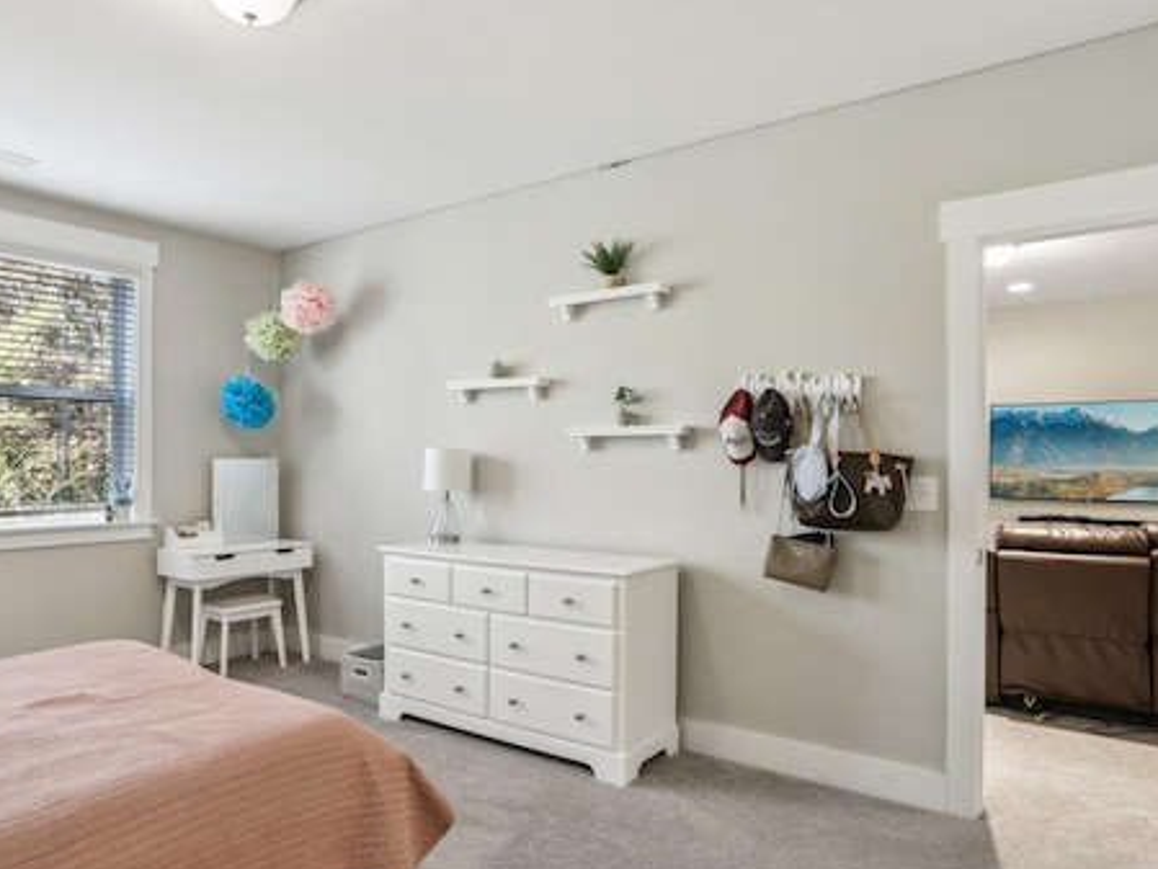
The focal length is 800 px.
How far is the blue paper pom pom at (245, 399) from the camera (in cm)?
448.8
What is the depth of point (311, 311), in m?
4.37
